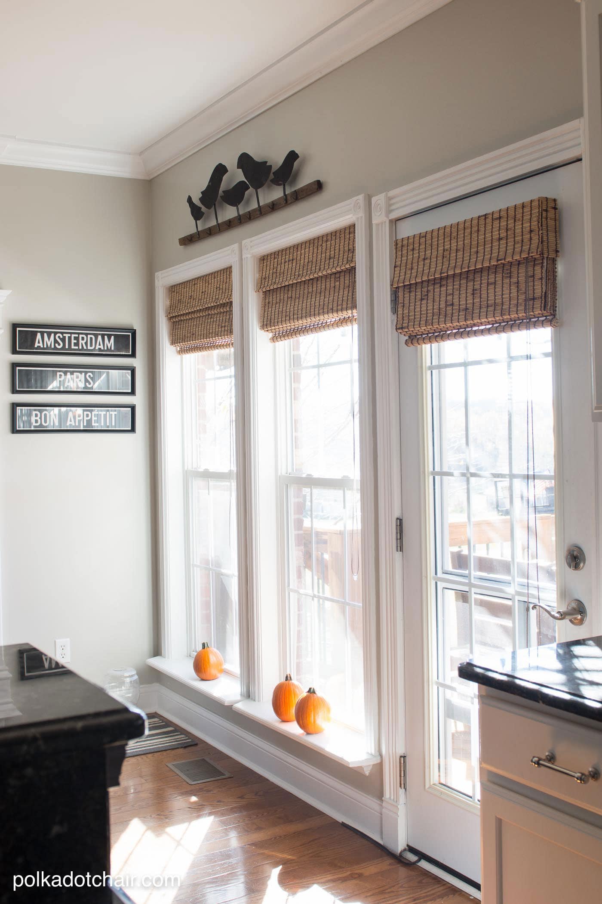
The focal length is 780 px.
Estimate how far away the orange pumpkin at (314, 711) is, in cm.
291.6
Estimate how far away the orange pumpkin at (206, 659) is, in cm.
368.9
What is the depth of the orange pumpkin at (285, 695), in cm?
309.6
